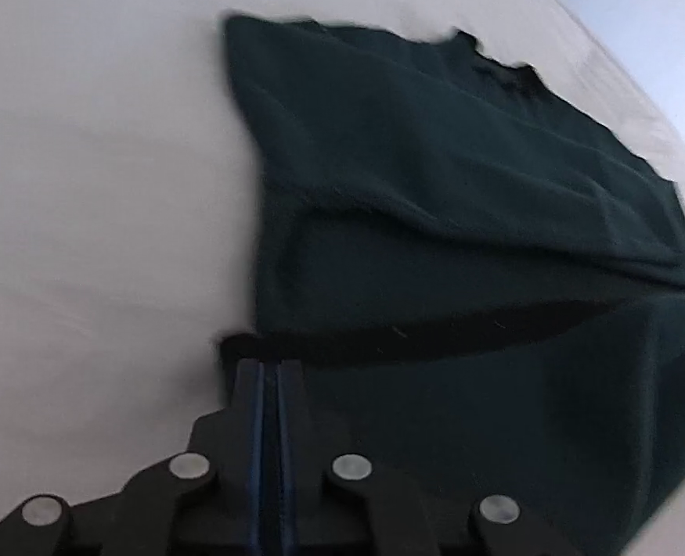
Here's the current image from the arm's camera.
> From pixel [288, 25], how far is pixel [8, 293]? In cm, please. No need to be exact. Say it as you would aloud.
Twenty-two centimetres
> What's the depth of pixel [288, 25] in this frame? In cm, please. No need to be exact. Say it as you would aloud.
Twenty-six centimetres
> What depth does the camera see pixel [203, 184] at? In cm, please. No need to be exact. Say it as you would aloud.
Eighteen centimetres
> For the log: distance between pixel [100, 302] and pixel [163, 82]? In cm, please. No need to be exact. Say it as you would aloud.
Twelve centimetres
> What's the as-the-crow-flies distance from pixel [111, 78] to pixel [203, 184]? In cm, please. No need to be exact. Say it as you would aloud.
Eight centimetres
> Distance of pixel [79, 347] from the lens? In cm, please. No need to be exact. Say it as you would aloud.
Thirteen centimetres
